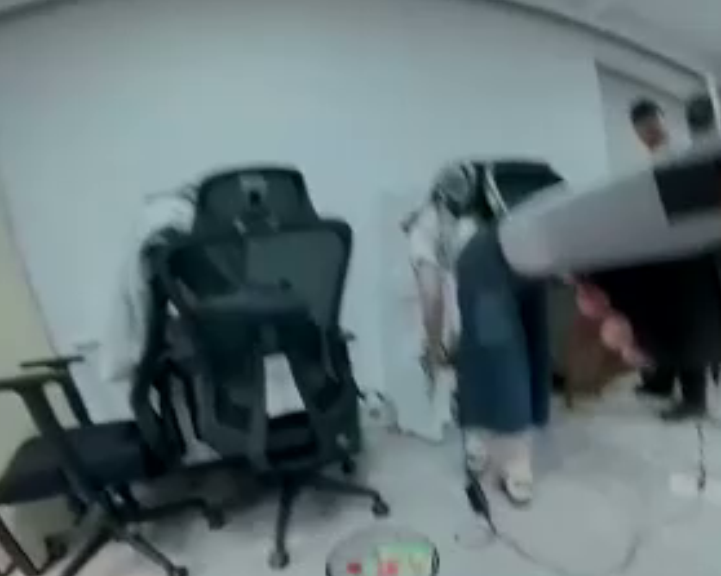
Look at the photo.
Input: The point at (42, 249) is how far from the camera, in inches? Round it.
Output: 78 in from the camera.
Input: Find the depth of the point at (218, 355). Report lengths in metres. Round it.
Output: 1.16 m.
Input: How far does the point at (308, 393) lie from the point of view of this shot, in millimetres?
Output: The depth is 1146 mm.
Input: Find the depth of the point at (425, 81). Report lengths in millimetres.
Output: Roughly 2528 mm from the viewpoint.
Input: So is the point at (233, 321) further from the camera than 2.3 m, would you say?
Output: No.
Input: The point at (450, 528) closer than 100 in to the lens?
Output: Yes.
